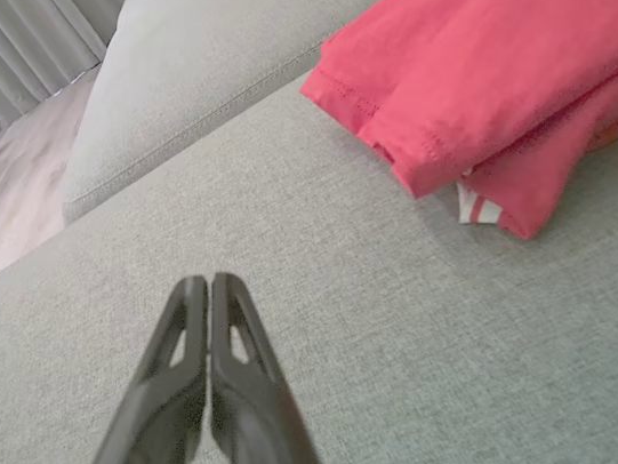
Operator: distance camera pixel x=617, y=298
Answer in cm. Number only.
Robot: 18.3
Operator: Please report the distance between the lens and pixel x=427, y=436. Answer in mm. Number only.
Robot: 175
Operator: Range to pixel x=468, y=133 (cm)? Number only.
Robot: 20.2
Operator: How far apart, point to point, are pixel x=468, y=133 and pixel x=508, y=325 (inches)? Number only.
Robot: 2.5
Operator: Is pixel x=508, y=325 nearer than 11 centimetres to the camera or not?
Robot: Nope
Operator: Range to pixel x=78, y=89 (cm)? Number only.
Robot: 314.4
